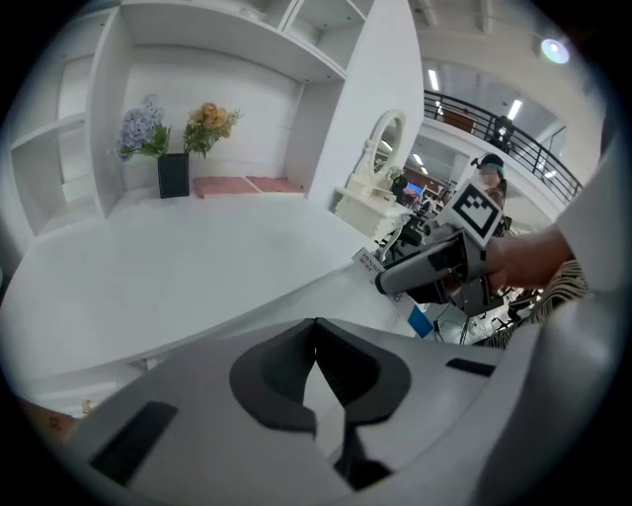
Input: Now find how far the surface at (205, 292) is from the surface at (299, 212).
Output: 0.372m.
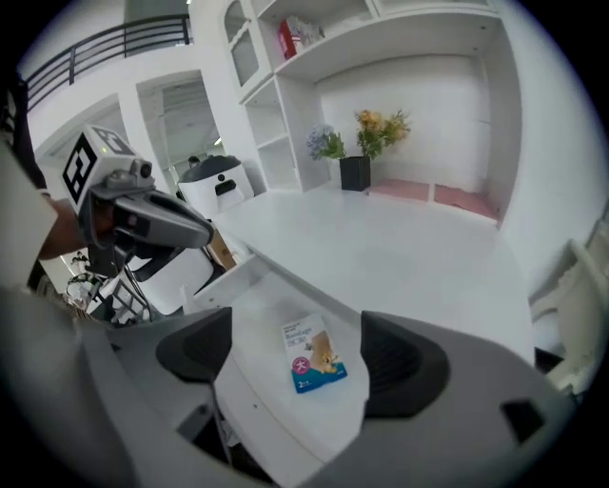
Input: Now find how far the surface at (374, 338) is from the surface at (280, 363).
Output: 0.262m.
